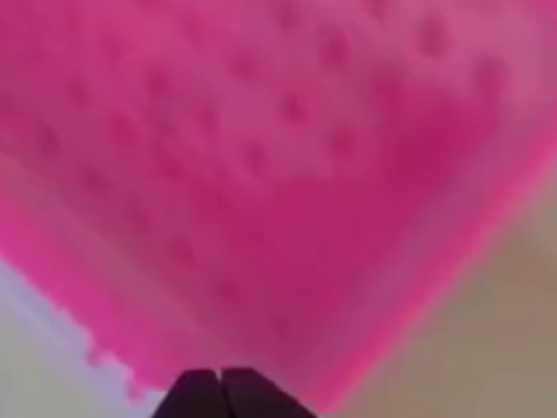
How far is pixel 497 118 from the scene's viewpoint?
0.764ft

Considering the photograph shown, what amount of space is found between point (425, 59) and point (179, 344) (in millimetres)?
103

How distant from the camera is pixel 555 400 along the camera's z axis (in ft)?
0.76

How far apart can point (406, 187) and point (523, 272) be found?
0.121 feet

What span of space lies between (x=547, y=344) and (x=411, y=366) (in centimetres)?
3.4

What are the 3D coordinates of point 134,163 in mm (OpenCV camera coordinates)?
(-42, -13, 249)

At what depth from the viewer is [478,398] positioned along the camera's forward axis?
23.6cm

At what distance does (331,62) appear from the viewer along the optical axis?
0.785 ft

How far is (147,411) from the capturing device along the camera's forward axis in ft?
0.82

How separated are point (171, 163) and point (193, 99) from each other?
1.9 cm

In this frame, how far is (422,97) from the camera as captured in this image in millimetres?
236

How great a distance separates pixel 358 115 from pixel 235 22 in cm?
4.3

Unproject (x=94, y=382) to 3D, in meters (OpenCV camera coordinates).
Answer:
(-0.056, 0.052, 0.254)

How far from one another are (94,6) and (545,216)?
13.7 cm

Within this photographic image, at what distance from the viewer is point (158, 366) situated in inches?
9.84

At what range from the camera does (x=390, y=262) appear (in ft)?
0.78

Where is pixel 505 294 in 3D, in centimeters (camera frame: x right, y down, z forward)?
(5.7, 2.2, 23.4)

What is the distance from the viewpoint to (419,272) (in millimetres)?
237
